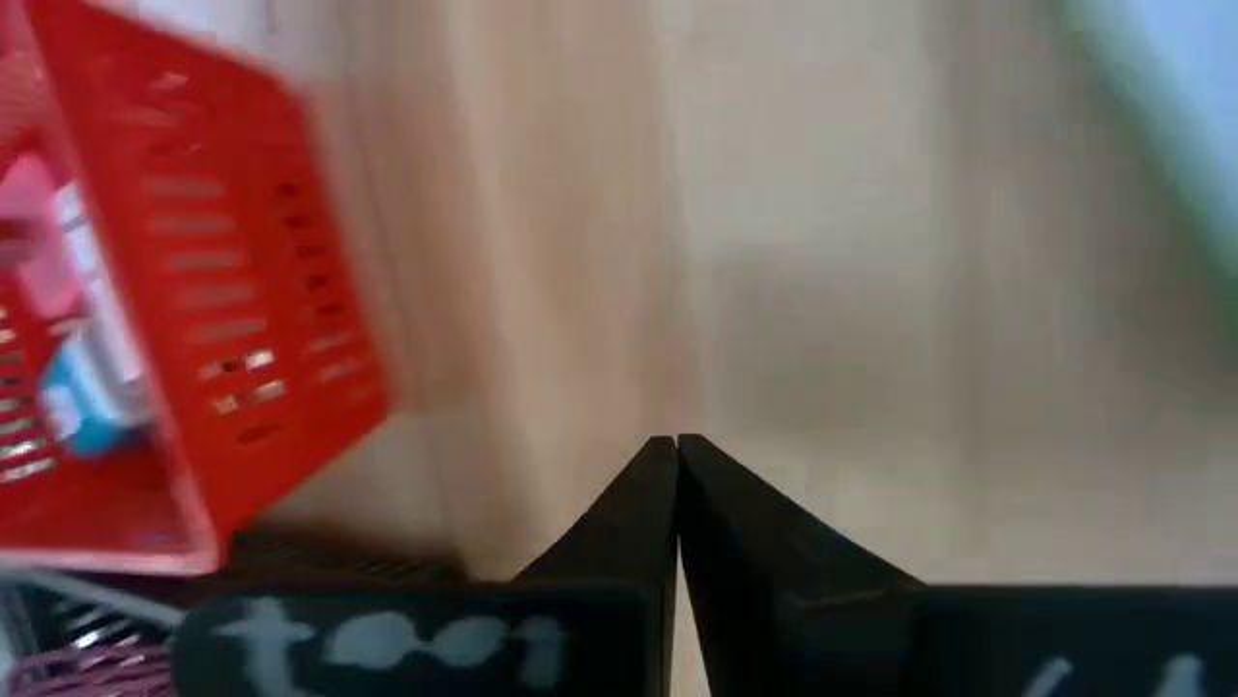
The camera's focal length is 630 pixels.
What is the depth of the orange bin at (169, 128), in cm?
12.6
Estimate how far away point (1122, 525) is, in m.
0.088
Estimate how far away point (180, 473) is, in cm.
11.1
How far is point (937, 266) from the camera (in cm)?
9.1
